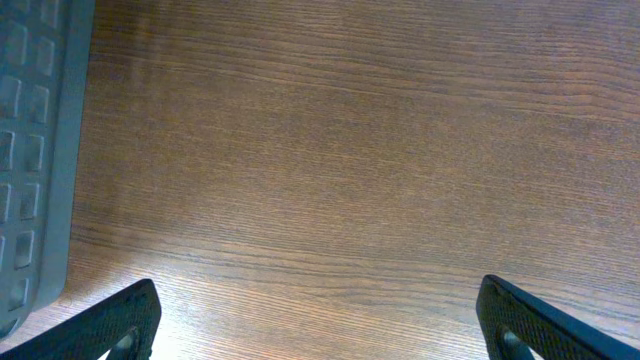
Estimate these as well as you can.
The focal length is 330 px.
**Question:** Relative to where the hand is now, is the grey basket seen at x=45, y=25 left or right?
**Answer:** left

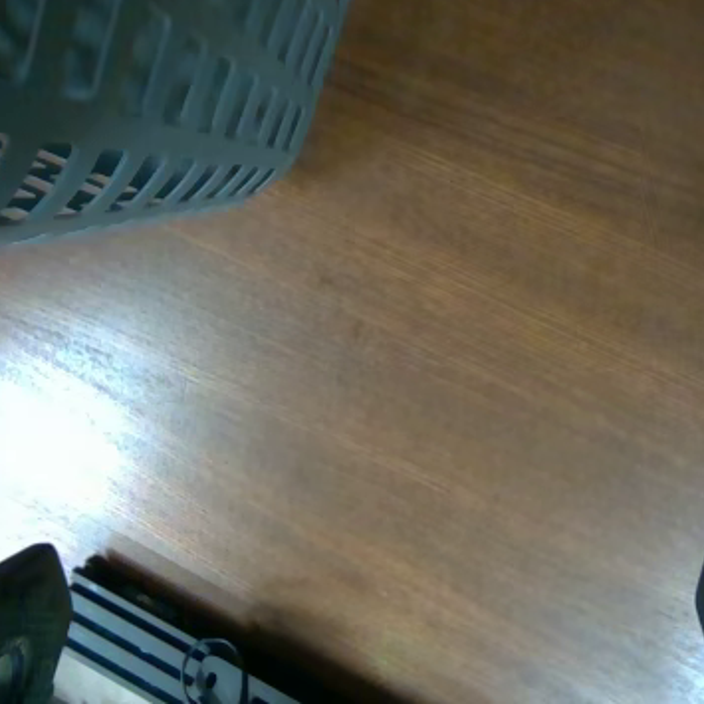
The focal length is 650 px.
**Question:** Relative to where the hand is now, is the grey basket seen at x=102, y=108 left or right?
**Answer:** left

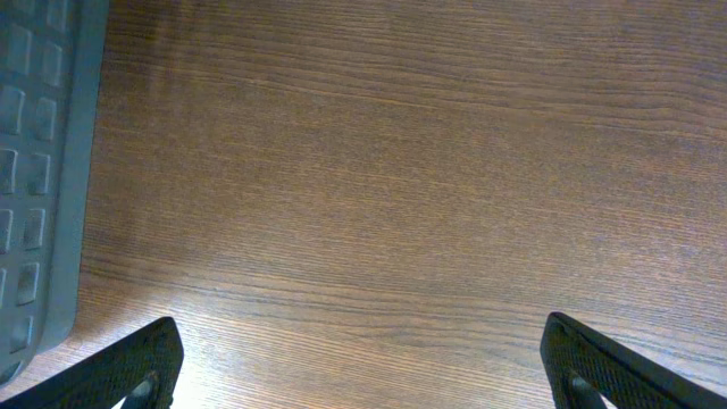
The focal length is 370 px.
**Question:** Relative to where the hand is now, is the grey basket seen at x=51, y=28 left or right?
**Answer:** left

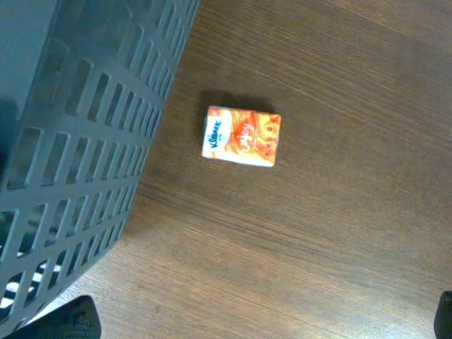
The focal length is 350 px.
**Question:** Relative to where the hand is now, is the small orange box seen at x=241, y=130 left or right?
**Answer:** left

